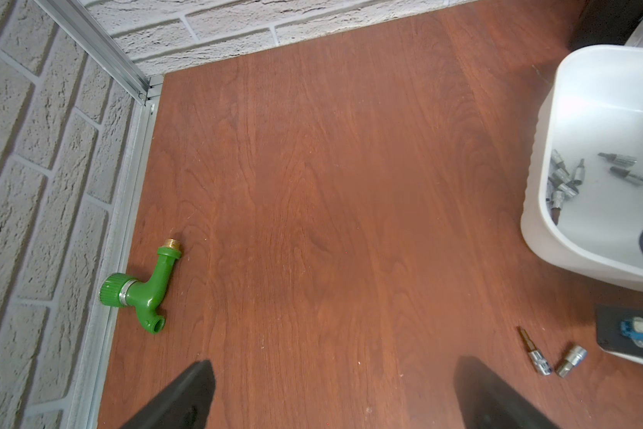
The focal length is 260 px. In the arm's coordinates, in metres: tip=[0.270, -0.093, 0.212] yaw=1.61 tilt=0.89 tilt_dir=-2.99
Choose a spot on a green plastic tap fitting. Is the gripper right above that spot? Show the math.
Green plastic tap fitting: pixel (144, 290)
Spot straight below the gripper: (363, 348)
Error right in the picture ~ -0.264 m
Error up in the picture ~ 0.060 m
Picture right, in the arm's axes = (cos(yaw), sin(yaw)) = (cos(1.61), sin(1.61)) = (-0.039, 0.999)
Picture up, in the arm's axes = (-sin(yaw), cos(yaw)) = (-0.999, -0.039)
Move = error right * picture right + error up * picture up = -0.264 * (-0.039, 0.999) + 0.060 * (-0.999, -0.039) = (-0.050, -0.266) m
New position = tip + move = (0.270, -0.093) + (-0.050, -0.266) = (0.220, -0.359) m
Length of the move = sqrt((-0.050)**2 + (-0.266)**2) = 0.271 m
Lined up (within 0.02 m)? 0.271 >= 0.02, so no
